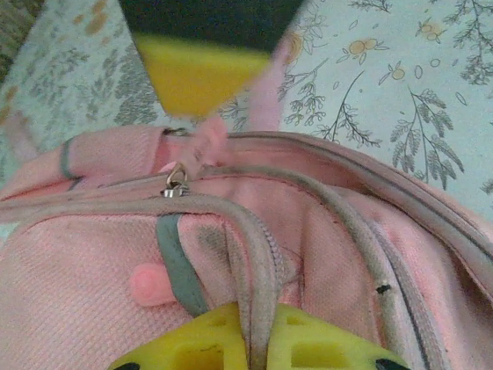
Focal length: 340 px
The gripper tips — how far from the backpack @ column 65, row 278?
About 3.1 inches straight-line.
